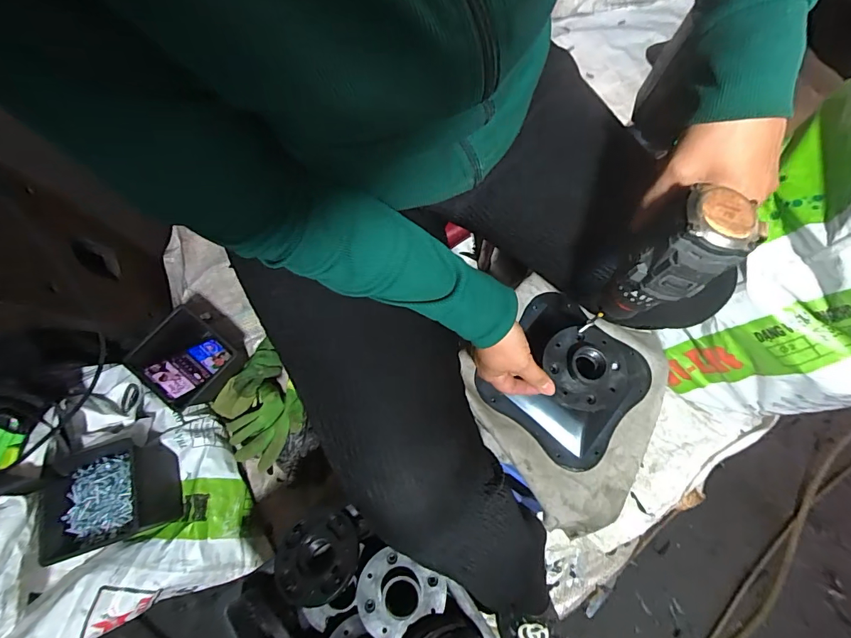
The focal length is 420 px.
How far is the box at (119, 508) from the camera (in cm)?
61.2
